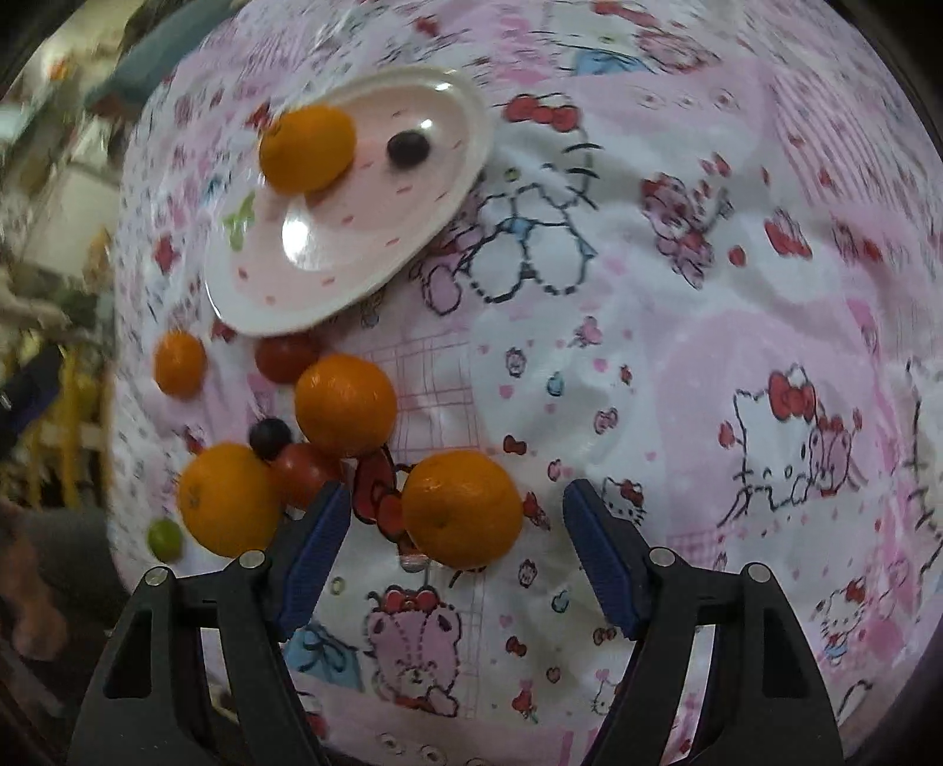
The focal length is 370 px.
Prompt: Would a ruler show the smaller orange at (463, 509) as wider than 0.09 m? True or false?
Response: false

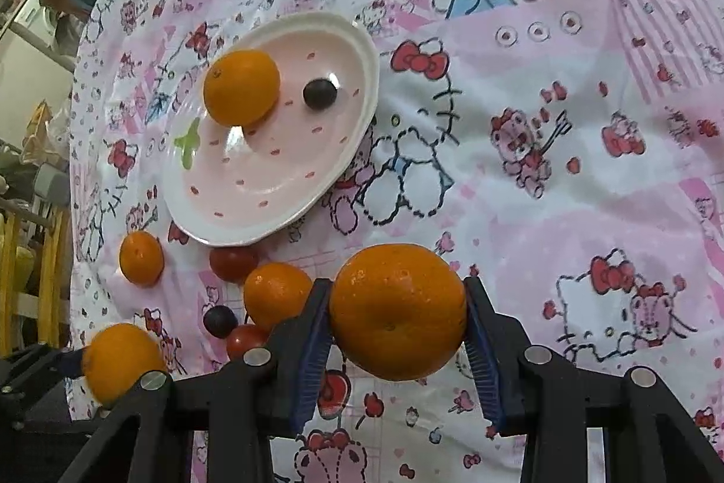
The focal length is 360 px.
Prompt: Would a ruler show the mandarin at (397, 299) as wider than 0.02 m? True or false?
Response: true

